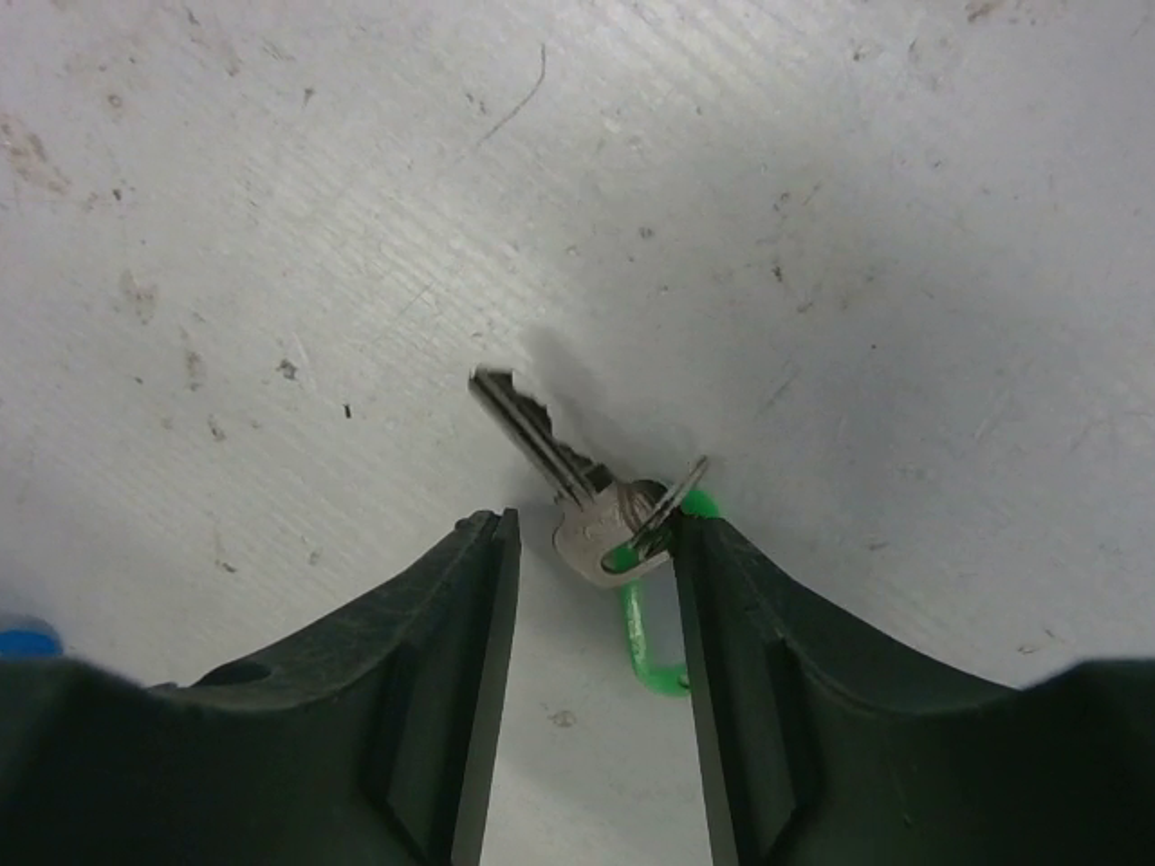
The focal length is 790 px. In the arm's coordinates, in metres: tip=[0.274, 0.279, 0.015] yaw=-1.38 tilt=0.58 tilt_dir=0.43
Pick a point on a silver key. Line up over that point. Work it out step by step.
Silver key: at (547, 446)
Going straight down, the gripper lands at: (597, 522)
Error right in the image ~ -0.010 m
Error up in the image ~ 0.014 m
Image right, in the arm's axes = (cos(yaw), sin(yaw)) = (cos(-1.38), sin(-1.38)) = (0.190, -0.982)
Image up, in the arm's axes = (-sin(yaw), cos(yaw)) = (0.982, 0.190)
Move = error right * image right + error up * image up = -0.010 * (0.190, -0.982) + 0.014 * (0.982, 0.190) = (0.012, 0.012) m
New position = tip + move = (0.274, 0.279) + (0.012, 0.012) = (0.286, 0.291) m
Distance to move = sqrt(0.012**2 + 0.012**2) = 0.017 m
Lined up before moving (within 0.02 m)? 0.017 < 0.02, so yes
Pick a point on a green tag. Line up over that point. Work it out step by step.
Green tag: at (648, 635)
Going straight down, the gripper lands at: (597, 522)
Error right in the image ~ 0.010 m
Error up in the image ~ -0.027 m
Image right, in the arm's axes = (cos(yaw), sin(yaw)) = (cos(-1.38), sin(-1.38)) = (0.190, -0.982)
Image up, in the arm's axes = (-sin(yaw), cos(yaw)) = (0.982, 0.190)
Move = error right * image right + error up * image up = 0.010 * (0.190, -0.982) + (-0.027) * (0.982, 0.190) = (-0.025, -0.015) m
New position = tip + move = (0.274, 0.279) + (-0.025, -0.015) = (0.249, 0.264) m
Distance to move = sqrt((-0.025)**2 + (-0.015)**2) = 0.029 m
Lined up before moving (within 0.02 m)? 0.029 >= 0.02, so no
